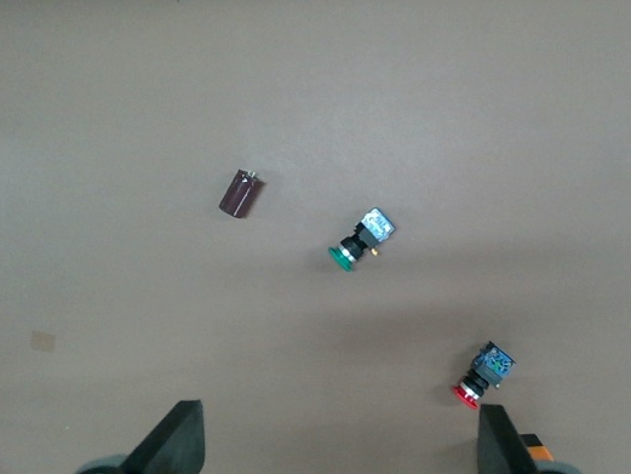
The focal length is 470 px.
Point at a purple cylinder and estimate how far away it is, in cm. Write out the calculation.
Pixel: (241, 193)
Edges: (229, 215), (253, 173)
Size in pixels = sqrt((253 - 229)**2 + (215 - 173)**2) = 48 px
Actual size ~ 5.6 cm
Distance from the camera = focal length * actual size / size in pixels = 470 * 5.6 / 48 = 54.8 cm
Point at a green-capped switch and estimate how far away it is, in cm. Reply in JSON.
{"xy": [359, 243], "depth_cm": 54.9}
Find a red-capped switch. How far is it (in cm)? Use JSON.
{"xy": [485, 375], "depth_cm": 56.0}
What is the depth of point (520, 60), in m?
0.549
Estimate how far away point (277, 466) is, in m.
0.602
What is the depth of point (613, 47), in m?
0.547
